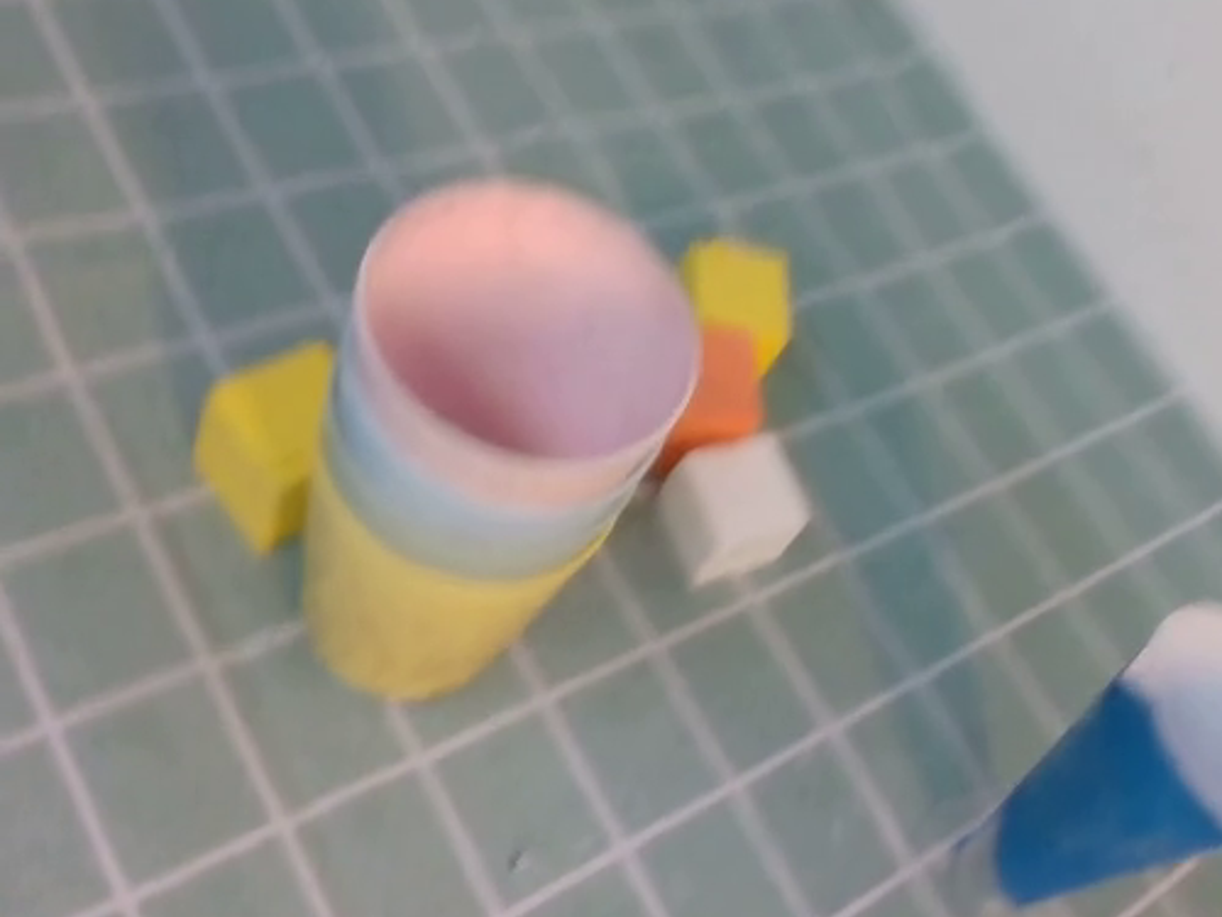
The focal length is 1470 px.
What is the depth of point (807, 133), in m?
0.655
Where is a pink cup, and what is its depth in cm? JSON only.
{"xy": [524, 338], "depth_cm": 37.8}
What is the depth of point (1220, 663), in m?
0.399
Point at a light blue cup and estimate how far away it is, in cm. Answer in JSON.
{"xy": [448, 531], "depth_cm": 33.5}
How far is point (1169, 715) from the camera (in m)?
0.381
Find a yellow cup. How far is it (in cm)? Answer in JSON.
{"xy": [404, 629], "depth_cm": 37.7}
